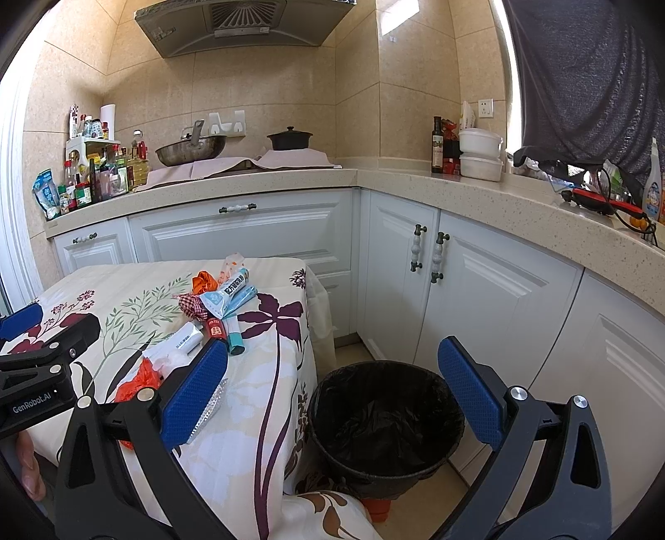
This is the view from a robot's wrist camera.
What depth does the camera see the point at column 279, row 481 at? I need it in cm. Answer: 14.0
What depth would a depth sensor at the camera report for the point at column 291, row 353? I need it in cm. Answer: 28.1
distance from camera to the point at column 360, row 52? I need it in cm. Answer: 83.6
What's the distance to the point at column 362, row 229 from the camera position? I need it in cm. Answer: 89.7
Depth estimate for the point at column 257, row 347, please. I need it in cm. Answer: 28.7
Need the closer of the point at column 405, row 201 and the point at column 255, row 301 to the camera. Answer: point at column 255, row 301
